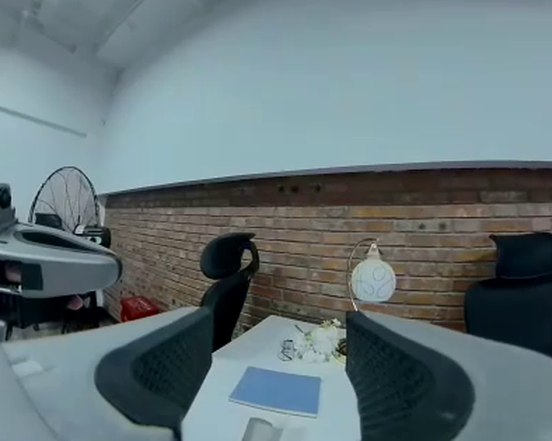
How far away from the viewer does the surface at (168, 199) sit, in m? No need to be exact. 1.51 meters
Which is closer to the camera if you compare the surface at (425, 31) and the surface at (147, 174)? the surface at (425, 31)
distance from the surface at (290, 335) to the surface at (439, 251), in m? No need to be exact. 0.67 meters
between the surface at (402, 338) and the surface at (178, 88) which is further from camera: the surface at (178, 88)
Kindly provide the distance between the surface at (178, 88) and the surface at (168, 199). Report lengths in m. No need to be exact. 0.85 meters
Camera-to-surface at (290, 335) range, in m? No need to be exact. 0.79 meters
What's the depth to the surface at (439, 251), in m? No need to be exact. 0.71 meters
